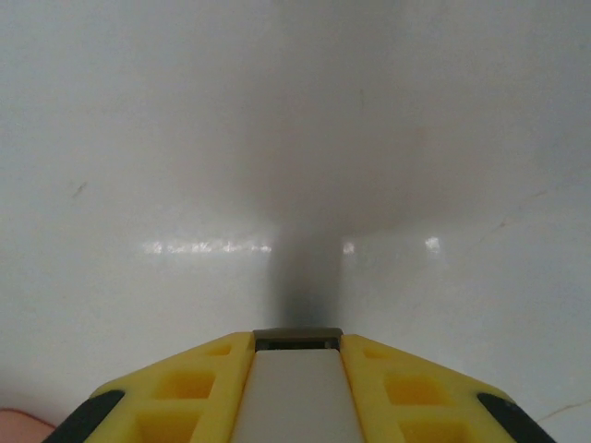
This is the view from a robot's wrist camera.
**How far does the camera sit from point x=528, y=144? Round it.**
9 cm.

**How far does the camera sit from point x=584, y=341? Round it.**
12 cm.

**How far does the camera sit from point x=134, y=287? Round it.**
13 cm.

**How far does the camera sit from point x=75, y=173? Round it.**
11 cm.

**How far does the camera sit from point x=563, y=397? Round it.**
14 cm.

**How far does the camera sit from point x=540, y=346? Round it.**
13 cm.

